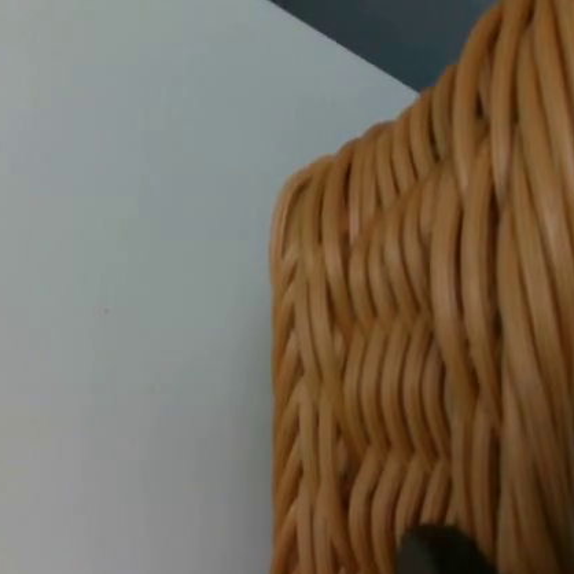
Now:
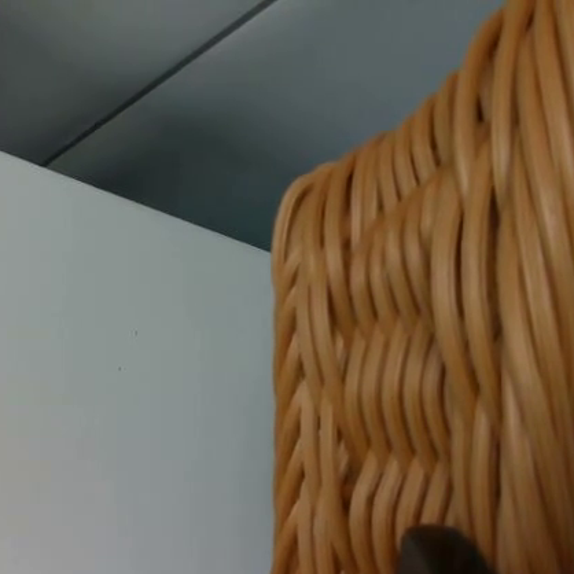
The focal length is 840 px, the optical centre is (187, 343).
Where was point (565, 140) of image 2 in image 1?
moved
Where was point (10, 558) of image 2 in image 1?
[143, 434]
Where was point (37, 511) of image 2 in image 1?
[174, 382]
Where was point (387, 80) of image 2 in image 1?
out of view
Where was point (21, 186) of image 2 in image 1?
out of view
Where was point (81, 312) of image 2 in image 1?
[230, 144]
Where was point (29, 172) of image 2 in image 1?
out of view
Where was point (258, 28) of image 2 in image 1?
out of view
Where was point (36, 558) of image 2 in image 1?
[171, 437]
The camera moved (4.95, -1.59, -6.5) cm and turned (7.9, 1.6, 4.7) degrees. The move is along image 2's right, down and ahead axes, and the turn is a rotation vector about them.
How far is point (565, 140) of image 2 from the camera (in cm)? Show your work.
Same point in image 1: it moved, so can't triangulate
Depth ~ 9.2 cm
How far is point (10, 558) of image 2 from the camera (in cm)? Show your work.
Same point in image 1: (143, 434)
Lens distortion: small
Without the rotation = (143, 434) rotated by (-7.9, -1.6, -4.7) degrees = (131, 558)
Disparity in x = 131 - 10 = 121 px
Pixels from centre = 131 - 187 = -56 px
Depth = (focal length * move right - pixels from centre * move ahead) / disparity = (840 * 4.95 - (-56) * (-6.5)) / 121 = (4158 - 364) / 121 = 3794 / 121 = 31.4 cm
